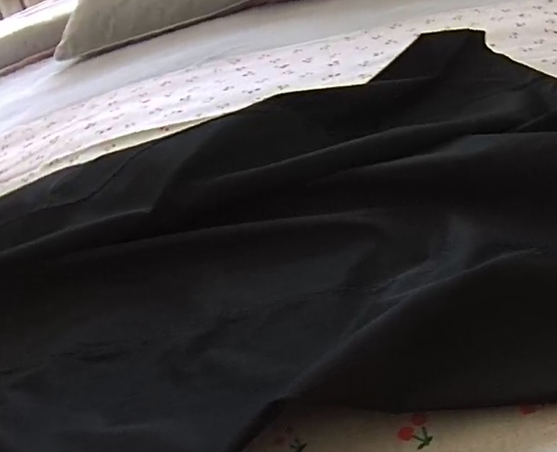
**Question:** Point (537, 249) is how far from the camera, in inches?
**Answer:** ~10.2 inches.

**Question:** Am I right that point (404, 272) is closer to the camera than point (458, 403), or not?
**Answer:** No.

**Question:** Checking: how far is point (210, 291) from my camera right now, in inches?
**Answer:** ~12.3 inches.

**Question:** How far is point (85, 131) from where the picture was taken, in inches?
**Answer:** ~24.1 inches.

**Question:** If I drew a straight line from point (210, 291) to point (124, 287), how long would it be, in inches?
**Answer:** ~2.4 inches.

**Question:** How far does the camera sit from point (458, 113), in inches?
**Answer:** ~16.6 inches.

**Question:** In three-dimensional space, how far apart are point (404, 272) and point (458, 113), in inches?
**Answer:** ~7.5 inches.

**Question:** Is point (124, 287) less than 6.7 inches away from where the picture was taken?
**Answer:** No.

